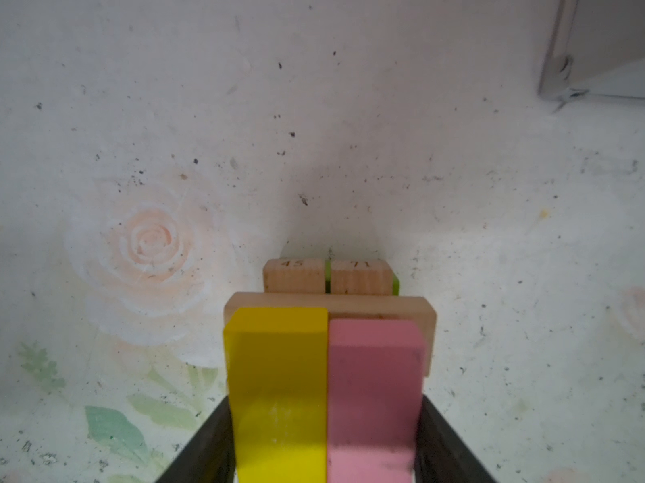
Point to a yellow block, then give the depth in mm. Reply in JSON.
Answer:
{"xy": [276, 376], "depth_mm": 80}

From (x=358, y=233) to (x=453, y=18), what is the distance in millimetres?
101

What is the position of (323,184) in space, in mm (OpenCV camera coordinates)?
(0, -27, 143)

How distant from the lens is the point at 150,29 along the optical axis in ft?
0.43

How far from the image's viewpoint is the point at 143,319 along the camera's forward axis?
0.525ft

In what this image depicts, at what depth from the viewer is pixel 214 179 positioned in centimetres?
14.3

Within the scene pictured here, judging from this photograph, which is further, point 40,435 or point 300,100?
point 40,435

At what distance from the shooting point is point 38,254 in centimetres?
15.4

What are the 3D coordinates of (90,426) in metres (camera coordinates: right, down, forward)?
(-0.155, 0.116, 0.176)

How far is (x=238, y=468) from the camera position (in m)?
0.09

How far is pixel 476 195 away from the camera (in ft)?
0.47

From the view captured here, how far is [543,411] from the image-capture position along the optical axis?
0.545 ft

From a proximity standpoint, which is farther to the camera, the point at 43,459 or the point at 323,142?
the point at 43,459

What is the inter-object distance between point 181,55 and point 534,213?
0.19 meters

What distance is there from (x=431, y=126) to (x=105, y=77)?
16.0 cm

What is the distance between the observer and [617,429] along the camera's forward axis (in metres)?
0.17

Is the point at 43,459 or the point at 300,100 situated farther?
the point at 43,459

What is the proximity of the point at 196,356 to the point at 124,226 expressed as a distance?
0.08 meters

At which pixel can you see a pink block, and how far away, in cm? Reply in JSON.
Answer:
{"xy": [373, 376], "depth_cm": 8.0}
